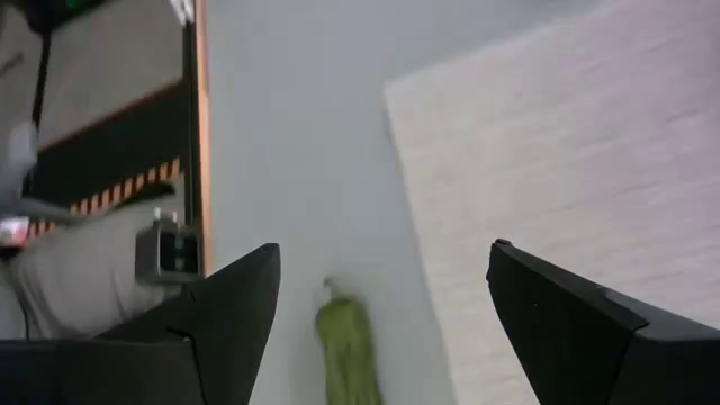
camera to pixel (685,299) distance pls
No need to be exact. 22 cm
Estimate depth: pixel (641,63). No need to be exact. 26 cm
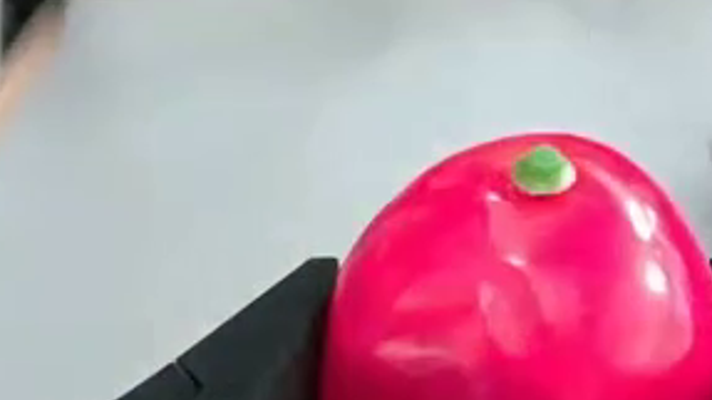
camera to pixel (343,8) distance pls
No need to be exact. 50 cm
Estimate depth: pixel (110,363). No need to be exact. 30 cm
